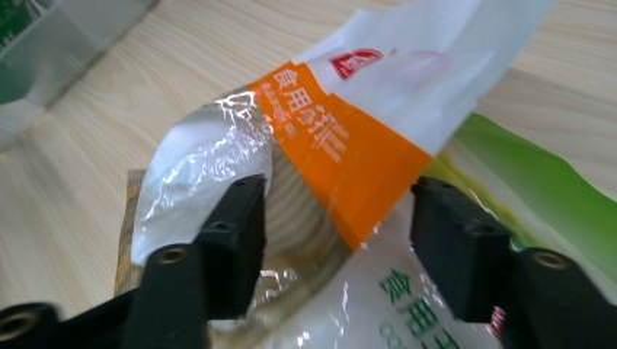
Roughly how far is the surface at (64, 53) from the surface at (446, 236) in the actual scene?
[a] 20 cm
[b] 33 cm
[c] 12 cm
[d] 55 cm
Answer: b
Looking at this photo, would you say the surface at (64, 53) is nearer to the camera than the surface at (446, 236)?
[a] No
[b] Yes
Answer: a
What is the true 3D distance from the surface at (543, 106) to the surface at (268, 79)?
[a] 14 cm
[b] 8 cm
Answer: a
How much distance lies between the surface at (112, 320) and the surface at (463, 162), point to point?
[a] 14 cm
[b] 4 cm
[c] 28 cm
[d] 8 cm
Answer: a
Depth check: which is nearer the camera, the surface at (543, 106) or the surface at (399, 63)?
[a] the surface at (399, 63)
[b] the surface at (543, 106)
Answer: a
Is the surface at (463, 162) less than 7.8 cm out from the lens?
[a] Yes
[b] No
Answer: b
Which is nearer to the camera, would you say: the surface at (268, 79) or the surface at (112, 320)?
[a] the surface at (112, 320)
[b] the surface at (268, 79)
Answer: a
